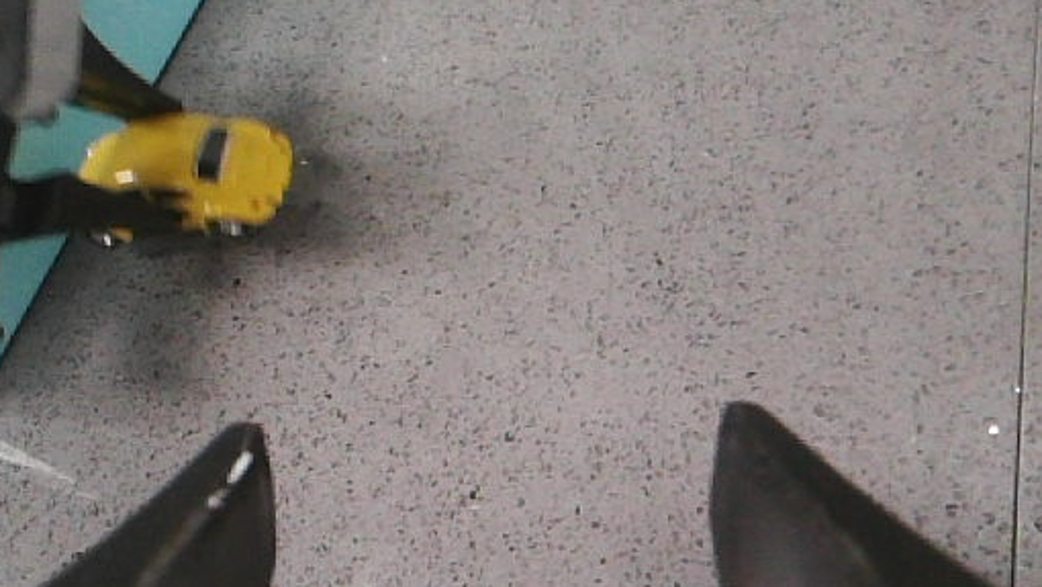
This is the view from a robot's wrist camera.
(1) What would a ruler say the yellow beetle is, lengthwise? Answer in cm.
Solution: 8.2
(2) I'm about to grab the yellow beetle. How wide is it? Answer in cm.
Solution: 4.1
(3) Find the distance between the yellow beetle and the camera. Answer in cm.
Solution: 39.6
